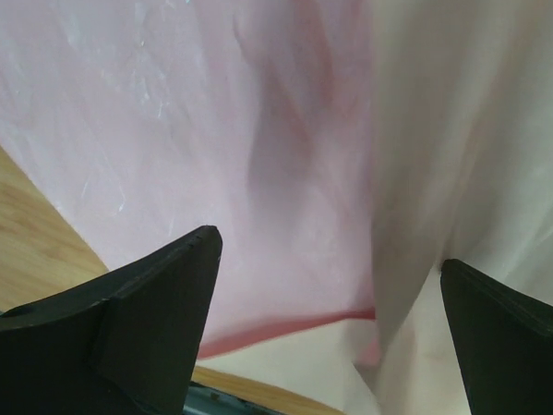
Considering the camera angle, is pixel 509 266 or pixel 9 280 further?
pixel 9 280

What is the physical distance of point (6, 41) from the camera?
0.177m

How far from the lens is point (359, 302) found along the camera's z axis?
0.657 ft

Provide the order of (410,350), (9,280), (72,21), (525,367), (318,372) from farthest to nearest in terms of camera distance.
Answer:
1. (9,280)
2. (318,372)
3. (410,350)
4. (72,21)
5. (525,367)

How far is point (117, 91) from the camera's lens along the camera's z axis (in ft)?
0.572

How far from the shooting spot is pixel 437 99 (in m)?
0.133

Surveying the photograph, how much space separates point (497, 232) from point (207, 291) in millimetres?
111

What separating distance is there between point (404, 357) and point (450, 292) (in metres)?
0.072

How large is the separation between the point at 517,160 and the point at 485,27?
0.151 feet

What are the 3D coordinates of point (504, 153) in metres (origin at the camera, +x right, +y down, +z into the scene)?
(0.080, -0.019, 0.131)

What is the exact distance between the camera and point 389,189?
0.156 metres

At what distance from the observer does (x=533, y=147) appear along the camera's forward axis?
0.127 m

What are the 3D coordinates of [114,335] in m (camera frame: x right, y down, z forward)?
(-0.033, 0.026, 0.086)

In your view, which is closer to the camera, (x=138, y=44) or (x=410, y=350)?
(x=138, y=44)

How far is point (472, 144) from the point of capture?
134 millimetres

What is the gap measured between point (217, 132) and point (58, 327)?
11.4cm

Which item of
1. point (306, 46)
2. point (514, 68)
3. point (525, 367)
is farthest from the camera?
point (306, 46)

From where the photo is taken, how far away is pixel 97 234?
22.6 cm

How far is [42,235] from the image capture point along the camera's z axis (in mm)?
238

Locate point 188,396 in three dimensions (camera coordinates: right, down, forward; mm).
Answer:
(-65, 143, 306)

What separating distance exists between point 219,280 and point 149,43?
12.0cm

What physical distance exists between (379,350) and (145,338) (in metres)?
0.133

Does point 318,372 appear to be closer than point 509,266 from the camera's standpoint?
No
